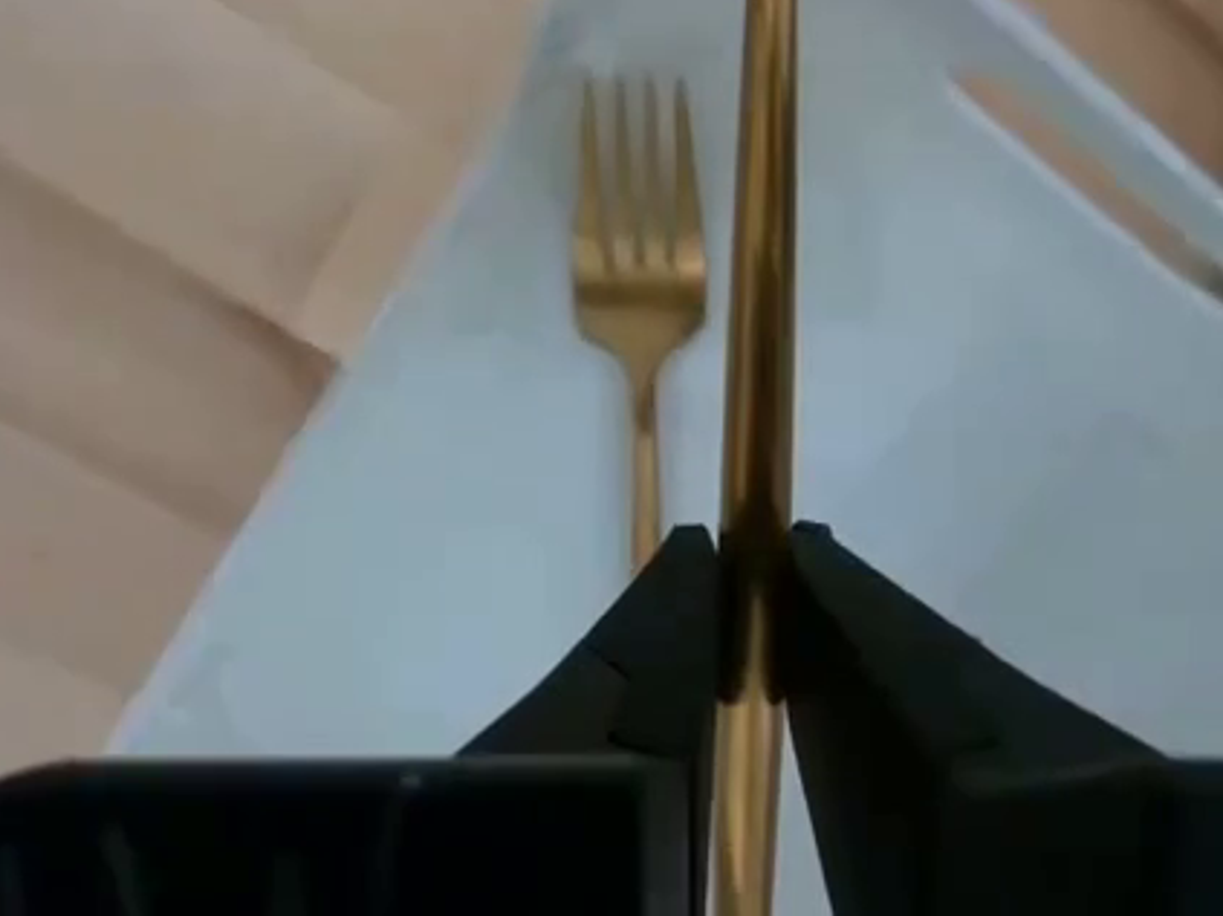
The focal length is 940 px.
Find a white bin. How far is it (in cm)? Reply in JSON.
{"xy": [1111, 426], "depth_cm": 19.1}
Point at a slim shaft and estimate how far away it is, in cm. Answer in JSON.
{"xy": [761, 495], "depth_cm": 10.0}
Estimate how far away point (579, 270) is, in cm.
16.1
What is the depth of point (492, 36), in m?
0.161
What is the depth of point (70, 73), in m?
0.158
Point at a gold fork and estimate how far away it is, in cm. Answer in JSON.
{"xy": [640, 197], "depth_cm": 16.3}
